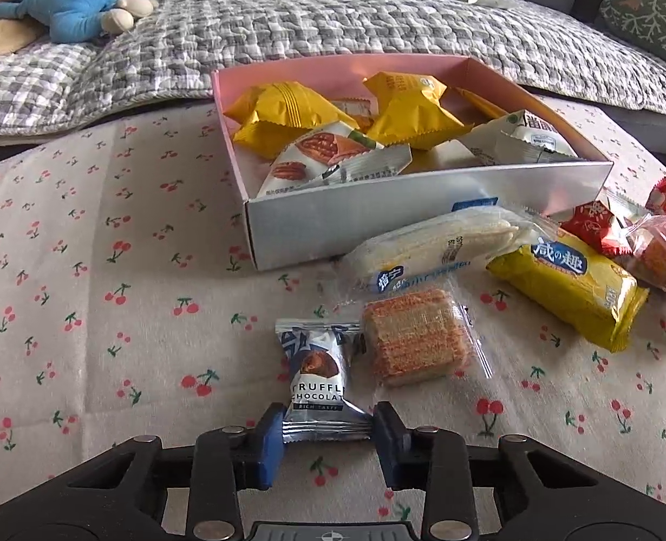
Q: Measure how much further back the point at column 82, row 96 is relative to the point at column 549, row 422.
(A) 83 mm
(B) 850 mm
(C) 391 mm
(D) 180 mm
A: (D) 180 mm
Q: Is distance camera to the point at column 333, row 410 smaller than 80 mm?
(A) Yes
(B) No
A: (B) No
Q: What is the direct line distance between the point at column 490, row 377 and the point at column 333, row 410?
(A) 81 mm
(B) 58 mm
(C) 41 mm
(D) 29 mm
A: (A) 81 mm
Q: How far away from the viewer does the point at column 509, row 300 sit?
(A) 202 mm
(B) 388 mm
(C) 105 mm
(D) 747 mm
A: (A) 202 mm
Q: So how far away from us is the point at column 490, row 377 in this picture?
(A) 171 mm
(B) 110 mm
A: (A) 171 mm
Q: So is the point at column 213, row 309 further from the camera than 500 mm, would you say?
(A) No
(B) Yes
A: (A) No
